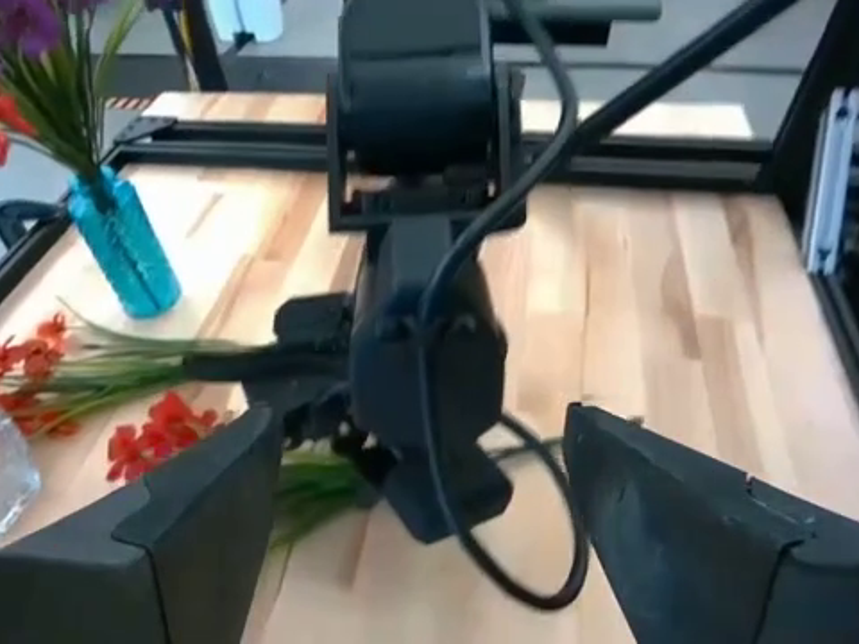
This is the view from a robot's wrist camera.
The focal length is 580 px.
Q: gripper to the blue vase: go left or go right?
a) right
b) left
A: b) left
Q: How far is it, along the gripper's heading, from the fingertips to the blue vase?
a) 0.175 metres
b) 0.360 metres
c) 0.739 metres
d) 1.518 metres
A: b) 0.360 metres
